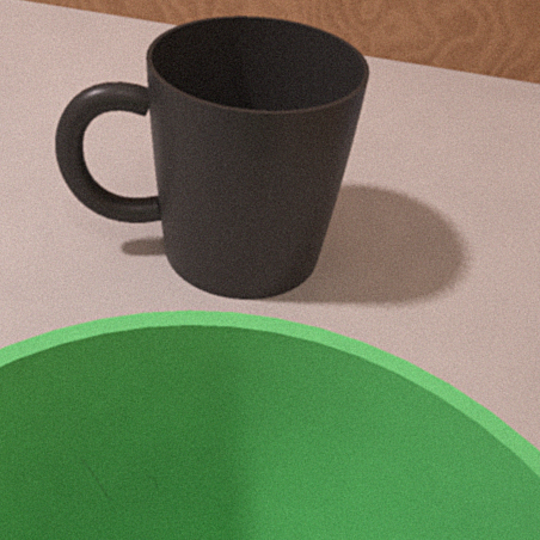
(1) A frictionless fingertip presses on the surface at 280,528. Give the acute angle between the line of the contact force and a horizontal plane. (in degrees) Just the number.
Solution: 13
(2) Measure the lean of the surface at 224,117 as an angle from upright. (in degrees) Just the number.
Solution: 2
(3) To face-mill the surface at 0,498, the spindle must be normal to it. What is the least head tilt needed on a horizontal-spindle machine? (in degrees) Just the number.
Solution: 6
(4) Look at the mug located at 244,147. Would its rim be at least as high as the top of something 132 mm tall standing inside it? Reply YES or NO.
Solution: NO
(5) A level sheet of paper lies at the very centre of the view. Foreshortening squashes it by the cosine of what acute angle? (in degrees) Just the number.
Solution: 49
